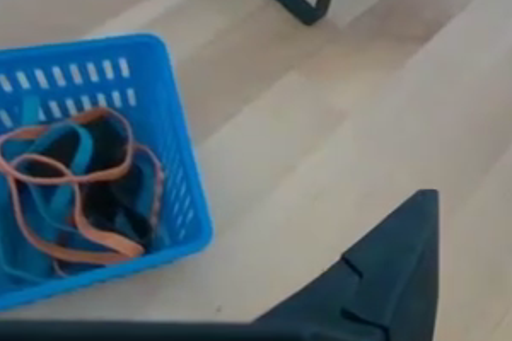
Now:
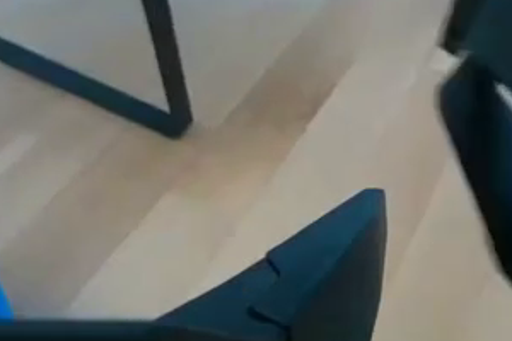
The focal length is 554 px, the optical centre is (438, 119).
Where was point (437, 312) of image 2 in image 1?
[496, 241]
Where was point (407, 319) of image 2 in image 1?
[470, 238]
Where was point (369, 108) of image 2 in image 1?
[475, 48]
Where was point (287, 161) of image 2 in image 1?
[397, 74]
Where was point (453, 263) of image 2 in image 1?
out of view
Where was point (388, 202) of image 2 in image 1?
[474, 136]
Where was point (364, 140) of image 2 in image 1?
[465, 76]
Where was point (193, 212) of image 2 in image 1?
[313, 94]
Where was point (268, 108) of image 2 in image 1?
[390, 22]
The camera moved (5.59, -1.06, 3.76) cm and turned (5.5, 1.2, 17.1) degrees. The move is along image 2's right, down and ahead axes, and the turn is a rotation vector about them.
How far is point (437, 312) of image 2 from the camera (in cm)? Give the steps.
In image 1: (496, 241)
Lens distortion: small
Without the rotation = (496, 241) rotated by (-5.5, -1.2, -17.1) degrees = (528, 275)
Parallax in x = 528 − 437 = 91 px
Pixels from centre = 528 − 438 = 90 px
Depth = (focal length × move right − pixels from centre × move ahead) / parallax = (554 × 5.59 − 90 × 3.76) / 91 = (3096.86 − 338.4) / 91 = 2758.46 / 91 = 30.3 cm
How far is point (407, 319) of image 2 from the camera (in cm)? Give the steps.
In image 1: (470, 238)
Lens distortion: small
Without the rotation = (470, 238) rotated by (-5.5, -1.2, -17.1) degrees = (502, 280)
Parallax in x = 502 − 407 = 95 px
Pixels from centre = 502 − 438 = 64 px
Depth = (focal length × move right − pixels from centre × move ahead) / parallax = (554 × 5.59 − 64 × 3.76) / 95 = (3096.86 − 240.64) / 95 = 2856.22 / 95 = 30.1 cm
